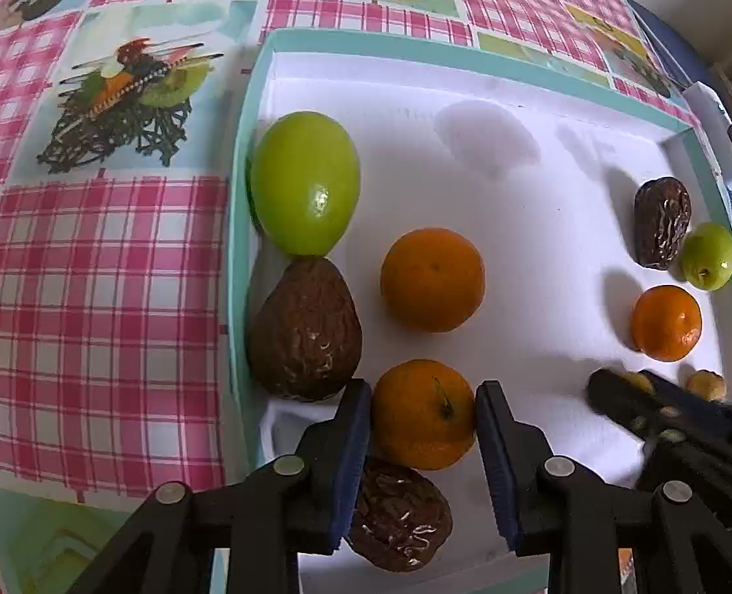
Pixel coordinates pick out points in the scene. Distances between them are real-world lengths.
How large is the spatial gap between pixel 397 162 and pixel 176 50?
0.13 meters

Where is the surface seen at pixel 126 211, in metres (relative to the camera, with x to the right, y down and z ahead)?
(-0.097, -0.033, 0.137)

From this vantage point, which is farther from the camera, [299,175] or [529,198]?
[529,198]

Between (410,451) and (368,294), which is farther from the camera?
(368,294)

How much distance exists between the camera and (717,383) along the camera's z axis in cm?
15.6

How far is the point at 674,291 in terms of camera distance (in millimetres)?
150

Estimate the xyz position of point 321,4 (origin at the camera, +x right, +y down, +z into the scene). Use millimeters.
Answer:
(-31, -162, 180)

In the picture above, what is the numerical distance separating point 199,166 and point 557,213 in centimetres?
16.6

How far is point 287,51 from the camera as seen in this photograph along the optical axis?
0.492ft

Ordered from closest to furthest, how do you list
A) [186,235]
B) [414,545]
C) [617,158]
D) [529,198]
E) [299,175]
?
[414,545] < [299,175] < [186,235] < [529,198] < [617,158]

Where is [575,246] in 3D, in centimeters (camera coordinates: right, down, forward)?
(10.2, -2.4, 17.5)

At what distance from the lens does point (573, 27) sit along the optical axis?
0.774ft

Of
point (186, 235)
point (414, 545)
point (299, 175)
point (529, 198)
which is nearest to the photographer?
point (414, 545)

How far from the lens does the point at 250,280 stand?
5.00 inches

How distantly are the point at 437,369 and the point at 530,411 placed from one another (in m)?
0.06

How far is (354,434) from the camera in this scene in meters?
0.09

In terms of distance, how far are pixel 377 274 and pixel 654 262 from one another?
15.2 centimetres

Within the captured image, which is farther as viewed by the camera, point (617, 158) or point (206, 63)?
point (617, 158)

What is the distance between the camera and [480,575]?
12.1cm

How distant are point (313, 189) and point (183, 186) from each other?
0.06m

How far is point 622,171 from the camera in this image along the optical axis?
0.20 m

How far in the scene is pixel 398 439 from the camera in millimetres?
112

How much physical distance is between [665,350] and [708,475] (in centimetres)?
10.3
